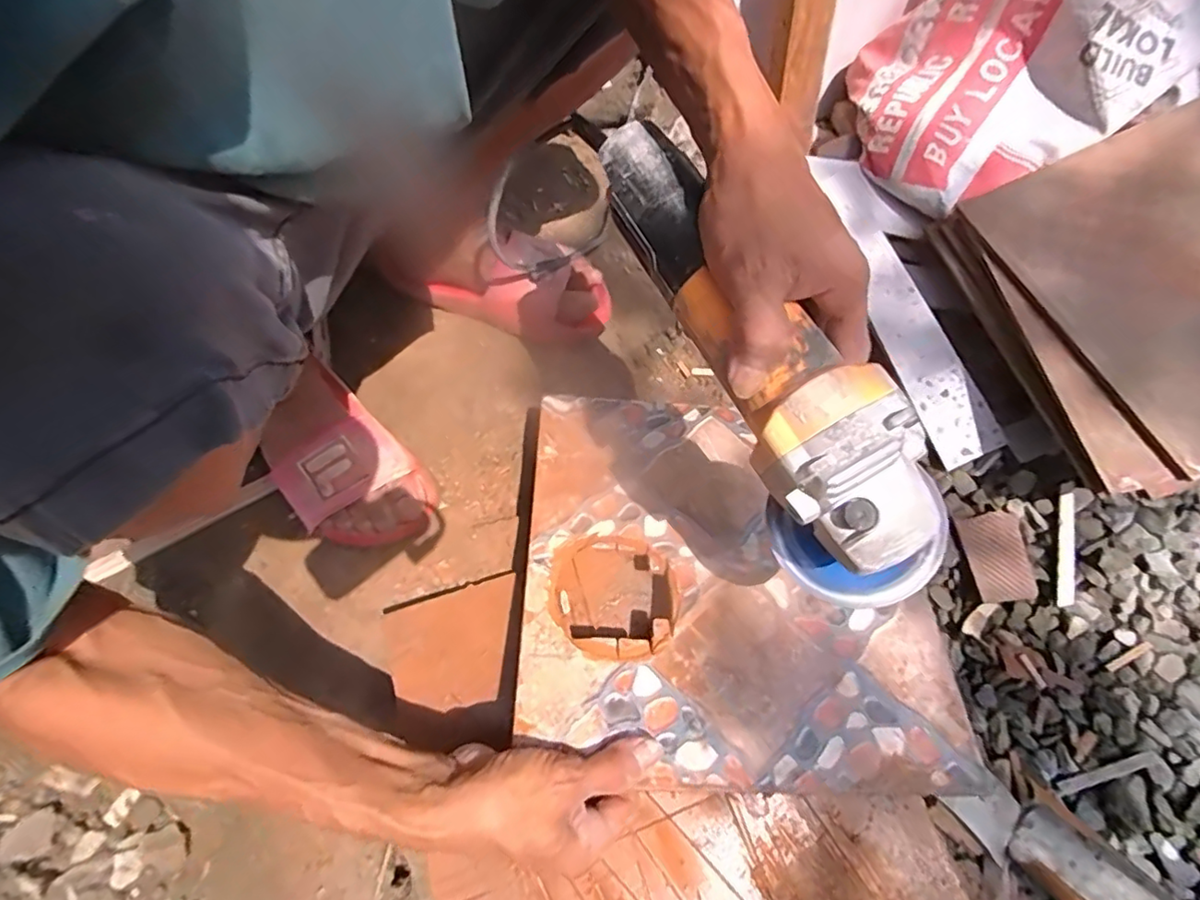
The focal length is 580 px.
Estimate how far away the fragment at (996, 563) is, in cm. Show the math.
Endpoints: (984, 513), (1009, 602)
True size ≈ 8.5 cm
Size in pixels = √((1009 - 984)² + (602 - 513)²) = 92 px
Distance from the camera = focal length × true size / size in pixels = 580 × 8.5 / 92 = 53.6 cm
